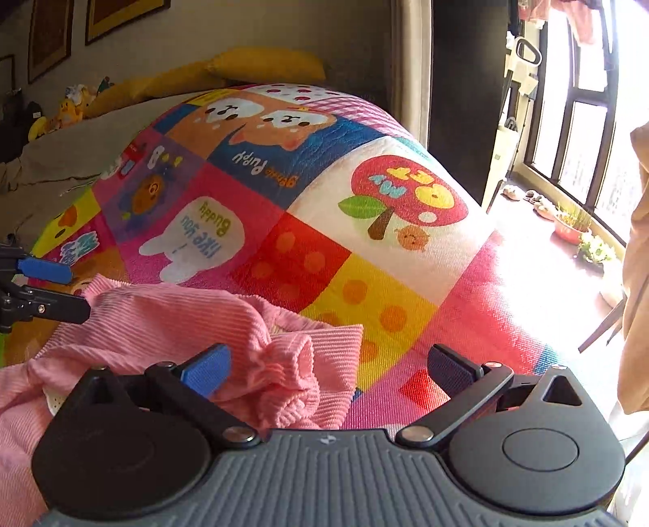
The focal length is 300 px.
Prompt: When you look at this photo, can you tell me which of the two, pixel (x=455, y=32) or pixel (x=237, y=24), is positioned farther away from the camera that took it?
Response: Pixel (x=237, y=24)

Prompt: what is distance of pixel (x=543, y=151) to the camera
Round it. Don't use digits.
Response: Two hundred forty-five centimetres

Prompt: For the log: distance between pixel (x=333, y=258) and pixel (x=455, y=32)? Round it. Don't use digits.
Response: Eighty-one centimetres

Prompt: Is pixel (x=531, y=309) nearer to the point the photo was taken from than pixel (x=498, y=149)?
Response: Yes

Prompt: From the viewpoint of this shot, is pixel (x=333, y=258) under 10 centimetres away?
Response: No

